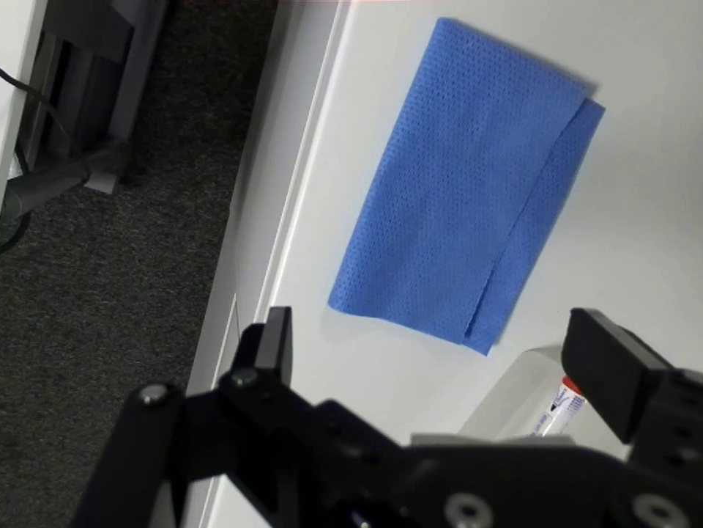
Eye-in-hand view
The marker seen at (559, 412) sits 43 centimeters from the camera.
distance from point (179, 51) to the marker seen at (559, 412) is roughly 104 centimeters
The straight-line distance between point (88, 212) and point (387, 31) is 105 centimeters.
